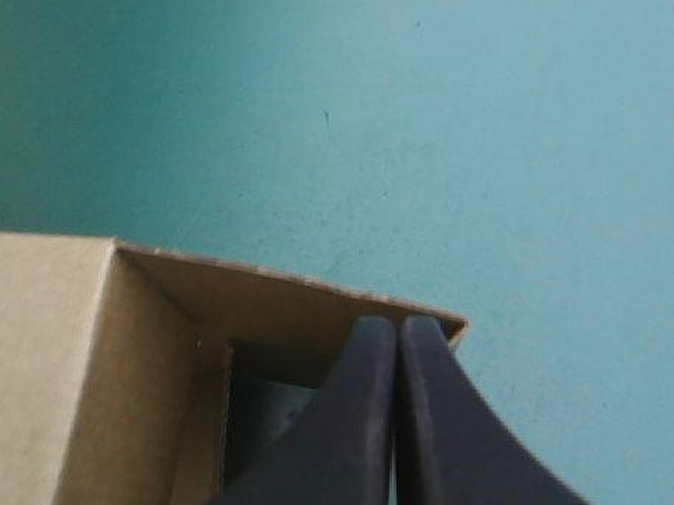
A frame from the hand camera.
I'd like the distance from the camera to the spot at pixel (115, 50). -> Roughly 444mm from the viewpoint.
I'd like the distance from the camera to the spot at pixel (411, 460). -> Roughly 94mm from the viewpoint.
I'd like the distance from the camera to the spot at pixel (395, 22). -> Roughly 449mm from the viewpoint.
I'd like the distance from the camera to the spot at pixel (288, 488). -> Roughly 75mm from the viewpoint.
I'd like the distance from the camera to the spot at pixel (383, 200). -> Roughly 412mm from the viewpoint.
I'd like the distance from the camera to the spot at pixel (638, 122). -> Roughly 425mm from the viewpoint.
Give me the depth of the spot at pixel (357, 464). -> About 79mm from the camera.
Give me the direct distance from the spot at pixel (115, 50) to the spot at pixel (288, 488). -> approx 418mm
